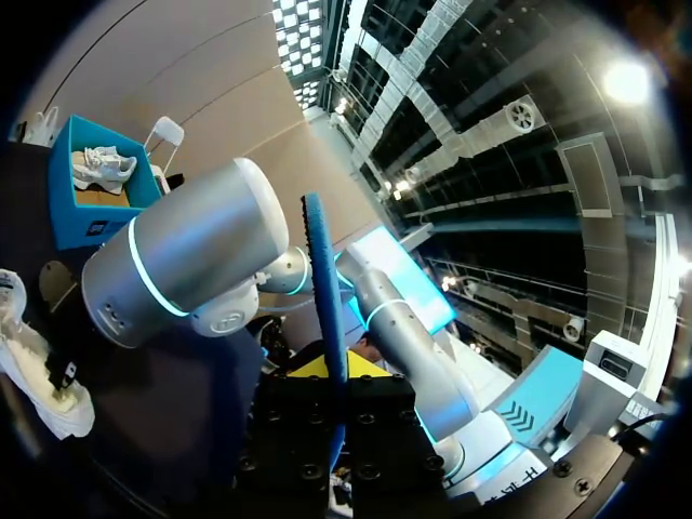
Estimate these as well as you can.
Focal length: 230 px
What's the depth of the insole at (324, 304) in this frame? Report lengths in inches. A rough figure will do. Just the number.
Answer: 3
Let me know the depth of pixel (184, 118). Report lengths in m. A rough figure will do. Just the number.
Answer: 1.49
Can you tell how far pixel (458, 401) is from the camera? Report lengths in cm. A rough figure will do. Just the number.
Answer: 24
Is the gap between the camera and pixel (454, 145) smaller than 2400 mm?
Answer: Nope
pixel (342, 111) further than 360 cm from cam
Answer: Yep
